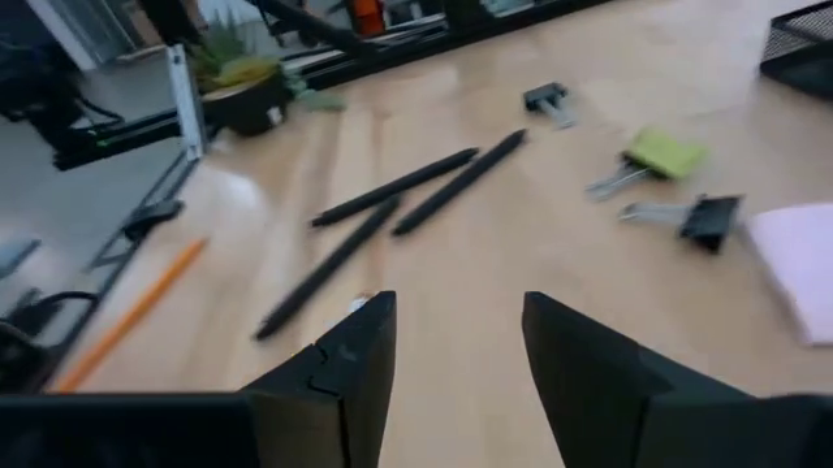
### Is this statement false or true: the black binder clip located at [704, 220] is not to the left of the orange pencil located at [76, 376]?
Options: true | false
true

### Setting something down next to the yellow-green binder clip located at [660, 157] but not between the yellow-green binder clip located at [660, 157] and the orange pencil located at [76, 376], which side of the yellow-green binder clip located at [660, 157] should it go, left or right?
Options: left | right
right

